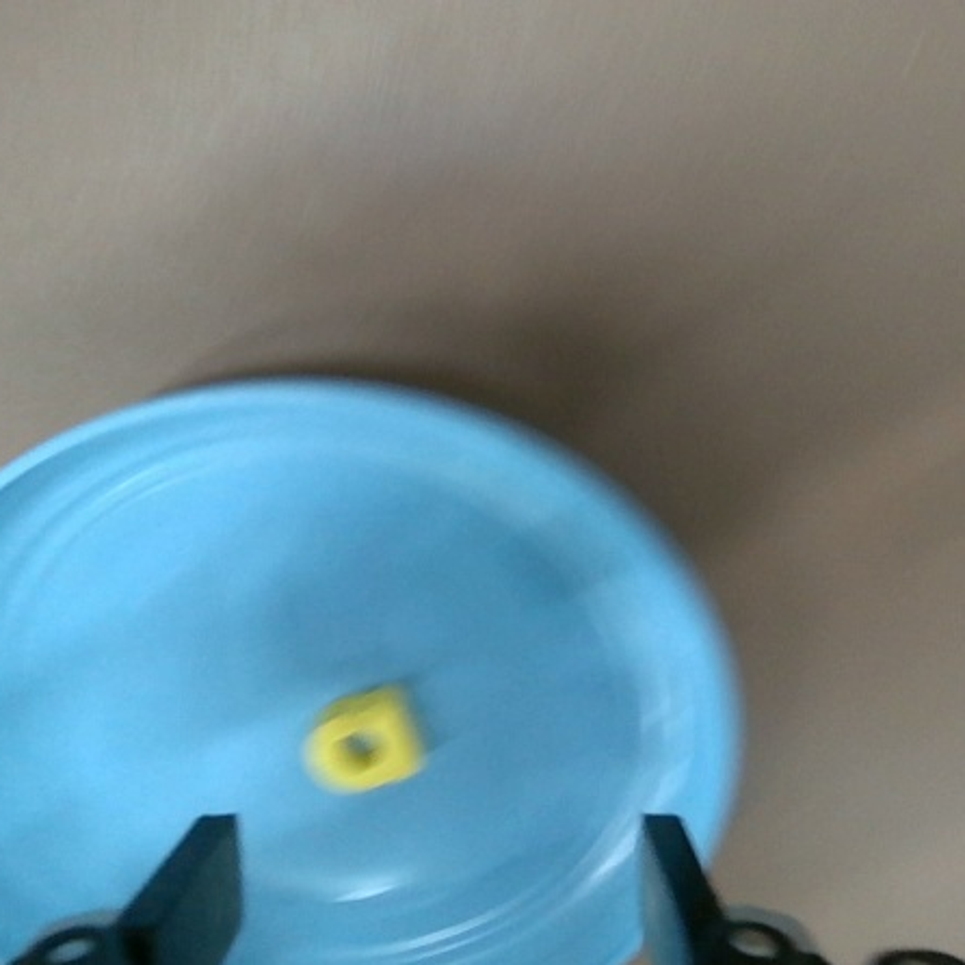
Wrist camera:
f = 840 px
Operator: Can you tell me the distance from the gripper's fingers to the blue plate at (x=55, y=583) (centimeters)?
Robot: The blue plate is 10.3 cm away.
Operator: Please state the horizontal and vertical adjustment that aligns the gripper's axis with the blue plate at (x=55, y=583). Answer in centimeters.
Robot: Move the gripper 8.8 cm to the left and 4.8 cm up.
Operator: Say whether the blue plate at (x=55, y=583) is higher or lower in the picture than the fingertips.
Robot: In the picture, the blue plate at (x=55, y=583) appears higher than the fingertips.
